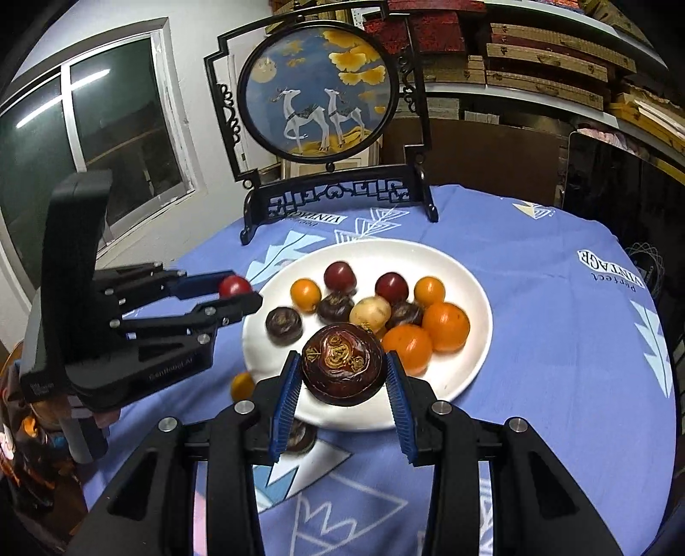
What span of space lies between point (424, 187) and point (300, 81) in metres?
0.31

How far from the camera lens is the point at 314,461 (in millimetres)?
180

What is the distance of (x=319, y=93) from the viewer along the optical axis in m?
0.38

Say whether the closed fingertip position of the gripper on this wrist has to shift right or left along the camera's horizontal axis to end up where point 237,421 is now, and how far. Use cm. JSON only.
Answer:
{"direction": "left", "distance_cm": 3.3}

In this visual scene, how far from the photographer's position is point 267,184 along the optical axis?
0.50 metres

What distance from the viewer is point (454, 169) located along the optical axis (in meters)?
1.00

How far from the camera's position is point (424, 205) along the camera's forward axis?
0.48 metres

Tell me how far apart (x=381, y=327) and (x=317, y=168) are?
4.390 ft

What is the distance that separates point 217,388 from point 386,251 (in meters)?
0.27

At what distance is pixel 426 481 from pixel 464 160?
1.17 m

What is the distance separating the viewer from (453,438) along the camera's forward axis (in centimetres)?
6.0

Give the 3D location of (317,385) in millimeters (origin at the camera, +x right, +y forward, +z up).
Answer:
(-11, 106, -39)

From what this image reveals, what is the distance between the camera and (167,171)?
1.06 metres

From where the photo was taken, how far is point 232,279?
0.615ft

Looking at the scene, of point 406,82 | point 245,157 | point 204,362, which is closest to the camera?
point 204,362

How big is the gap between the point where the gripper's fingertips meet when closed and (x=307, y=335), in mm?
155

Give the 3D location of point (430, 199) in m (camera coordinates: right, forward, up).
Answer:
(0.163, 0.462, 0.174)

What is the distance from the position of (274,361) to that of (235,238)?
0.37m

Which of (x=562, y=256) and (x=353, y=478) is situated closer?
(x=353, y=478)

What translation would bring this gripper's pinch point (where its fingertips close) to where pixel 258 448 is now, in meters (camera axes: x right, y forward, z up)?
(-0.025, -0.069, -0.007)

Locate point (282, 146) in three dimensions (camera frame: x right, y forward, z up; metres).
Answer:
(-0.120, 0.450, 0.282)

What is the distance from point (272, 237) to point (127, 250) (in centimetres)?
100.4

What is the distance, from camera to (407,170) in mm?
475

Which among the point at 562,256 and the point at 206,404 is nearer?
the point at 206,404

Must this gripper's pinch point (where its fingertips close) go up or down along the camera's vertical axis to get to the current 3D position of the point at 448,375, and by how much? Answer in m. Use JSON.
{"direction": "down", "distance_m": 0.037}

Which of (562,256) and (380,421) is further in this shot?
(562,256)

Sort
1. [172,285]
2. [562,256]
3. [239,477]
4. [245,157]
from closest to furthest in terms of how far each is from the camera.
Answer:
1. [239,477]
2. [172,285]
3. [562,256]
4. [245,157]
